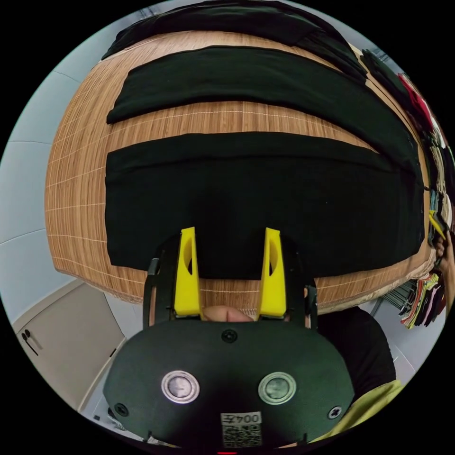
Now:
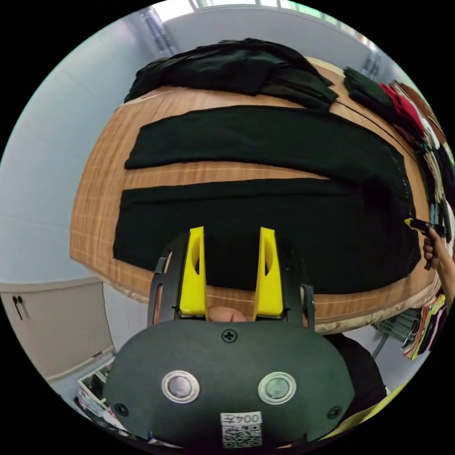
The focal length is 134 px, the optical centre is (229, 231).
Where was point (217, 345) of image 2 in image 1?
on the gripper
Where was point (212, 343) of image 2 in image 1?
on the gripper
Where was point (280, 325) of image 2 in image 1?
on the gripper
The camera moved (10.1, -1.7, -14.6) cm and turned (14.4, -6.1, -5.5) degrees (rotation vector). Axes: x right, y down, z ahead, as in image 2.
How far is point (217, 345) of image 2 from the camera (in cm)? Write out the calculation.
Same point in image 1: it moves with the camera, so can't triangulate
Depth ≈ 4.5 cm
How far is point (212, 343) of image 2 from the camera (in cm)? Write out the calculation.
Same point in image 1: it moves with the camera, so can't triangulate
Depth ≈ 4.5 cm
